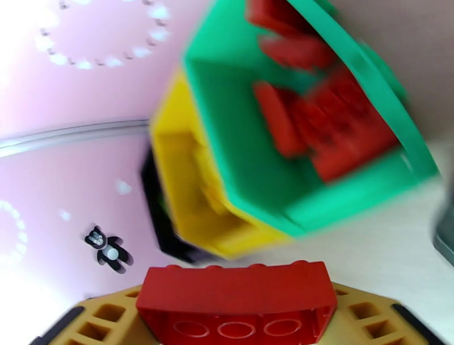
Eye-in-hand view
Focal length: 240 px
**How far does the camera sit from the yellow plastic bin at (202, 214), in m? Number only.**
0.277

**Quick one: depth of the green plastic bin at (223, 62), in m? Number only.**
0.193

